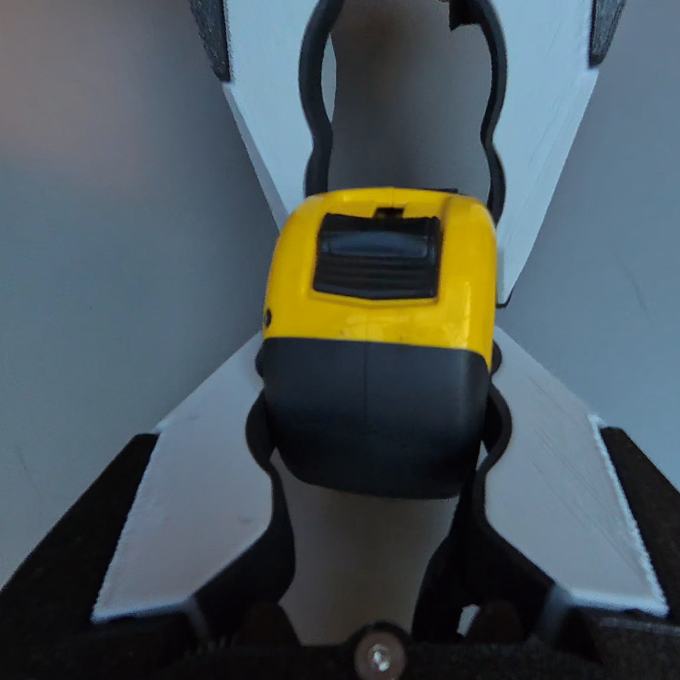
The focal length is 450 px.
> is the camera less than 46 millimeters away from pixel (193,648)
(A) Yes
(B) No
B
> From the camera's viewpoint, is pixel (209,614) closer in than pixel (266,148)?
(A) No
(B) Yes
B
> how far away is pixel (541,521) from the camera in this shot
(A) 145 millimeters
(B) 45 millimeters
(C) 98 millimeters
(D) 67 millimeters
D
